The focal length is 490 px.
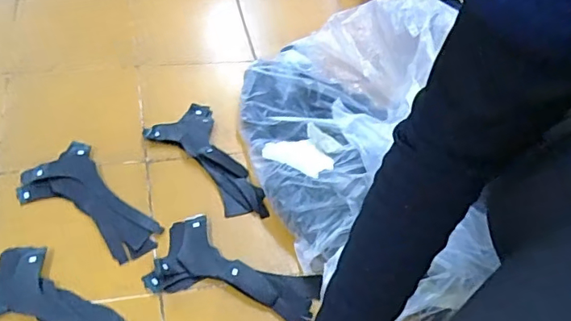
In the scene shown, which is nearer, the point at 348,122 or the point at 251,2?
the point at 348,122

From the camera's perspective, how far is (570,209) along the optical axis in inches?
10.83

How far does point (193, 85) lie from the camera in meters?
0.79

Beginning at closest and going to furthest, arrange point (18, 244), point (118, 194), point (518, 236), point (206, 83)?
point (518, 236)
point (18, 244)
point (118, 194)
point (206, 83)

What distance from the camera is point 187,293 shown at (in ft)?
1.84

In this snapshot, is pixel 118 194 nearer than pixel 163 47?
Yes

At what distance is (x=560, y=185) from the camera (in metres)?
0.28

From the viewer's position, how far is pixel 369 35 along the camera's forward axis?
71.1 centimetres

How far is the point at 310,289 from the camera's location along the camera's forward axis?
0.58 metres

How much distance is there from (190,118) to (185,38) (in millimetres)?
205

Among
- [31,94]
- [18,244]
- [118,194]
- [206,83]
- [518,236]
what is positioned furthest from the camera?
[206,83]

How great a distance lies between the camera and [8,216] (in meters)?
0.58

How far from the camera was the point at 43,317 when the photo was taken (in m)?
0.51

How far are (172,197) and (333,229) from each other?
0.21 meters

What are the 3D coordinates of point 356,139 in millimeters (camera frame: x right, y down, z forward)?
(85, -25, 612)

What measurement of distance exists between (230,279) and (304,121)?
23.7cm

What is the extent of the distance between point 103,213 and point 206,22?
0.43 m

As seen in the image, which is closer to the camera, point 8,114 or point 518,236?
point 518,236

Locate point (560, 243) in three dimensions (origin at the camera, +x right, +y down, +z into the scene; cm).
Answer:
(14.4, 4.4, 27.5)

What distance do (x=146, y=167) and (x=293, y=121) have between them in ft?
0.70

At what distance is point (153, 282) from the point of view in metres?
0.56

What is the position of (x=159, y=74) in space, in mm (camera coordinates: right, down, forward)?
(-202, -137, 782)

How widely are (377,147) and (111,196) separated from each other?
34.1cm
